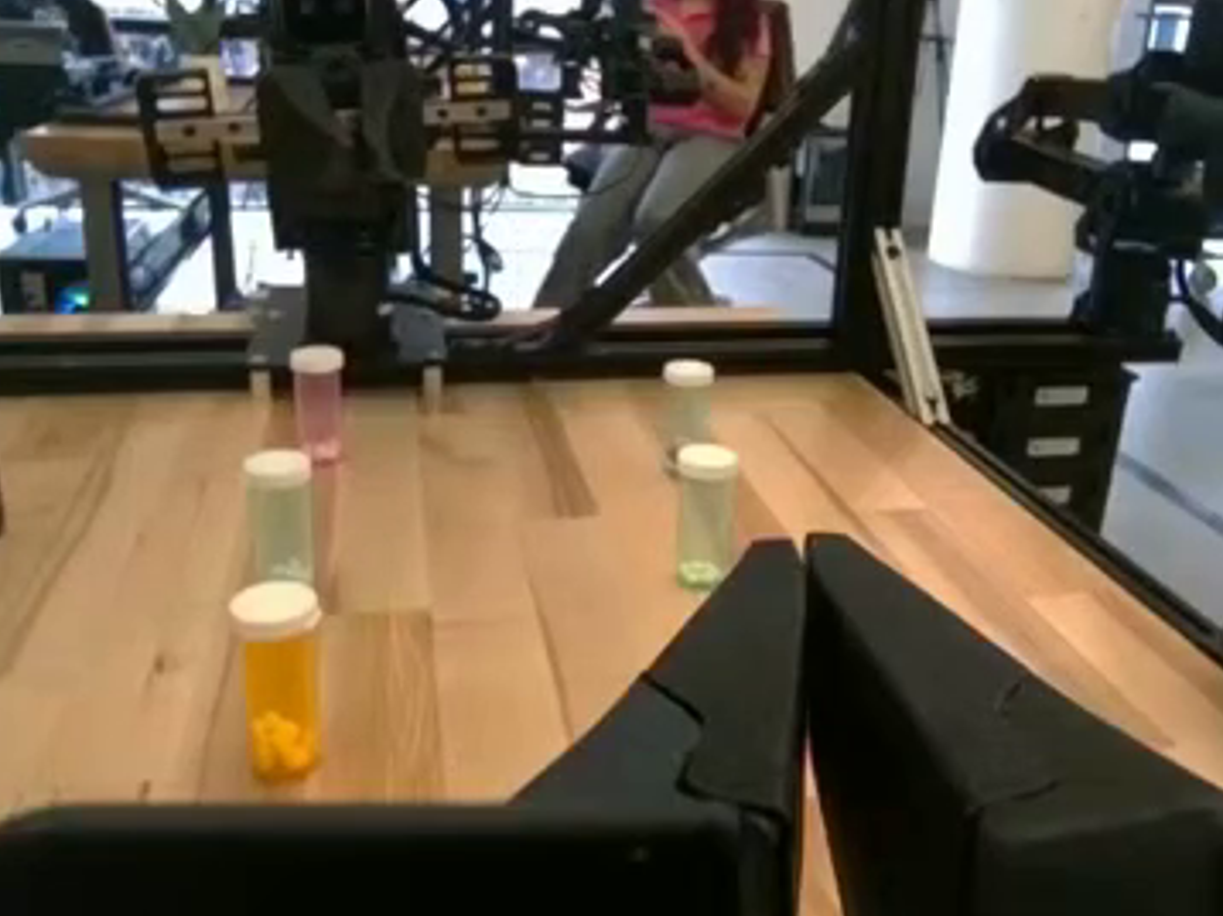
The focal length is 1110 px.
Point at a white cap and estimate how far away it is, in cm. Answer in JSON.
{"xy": [278, 606], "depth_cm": 35.0}
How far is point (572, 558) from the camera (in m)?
0.52
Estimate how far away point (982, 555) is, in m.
0.55
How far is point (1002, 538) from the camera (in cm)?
57.2
